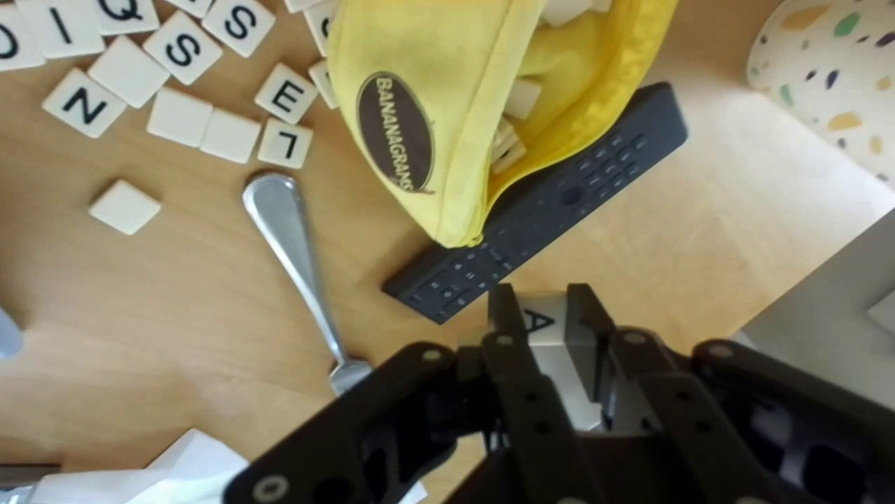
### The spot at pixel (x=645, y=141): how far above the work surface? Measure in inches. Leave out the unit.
1.0

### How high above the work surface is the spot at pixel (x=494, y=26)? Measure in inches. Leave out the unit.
1.8

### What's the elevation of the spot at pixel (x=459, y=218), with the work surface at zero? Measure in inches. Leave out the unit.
1.4

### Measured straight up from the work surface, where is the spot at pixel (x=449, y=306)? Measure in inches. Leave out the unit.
0.7

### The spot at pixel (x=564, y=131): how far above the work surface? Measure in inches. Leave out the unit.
1.1

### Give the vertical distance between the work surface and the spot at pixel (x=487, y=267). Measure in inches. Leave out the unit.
0.7

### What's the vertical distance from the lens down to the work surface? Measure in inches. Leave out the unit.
8.2

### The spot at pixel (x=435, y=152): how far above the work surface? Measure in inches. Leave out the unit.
1.5

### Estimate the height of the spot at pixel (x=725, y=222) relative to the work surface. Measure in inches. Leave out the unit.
0.0

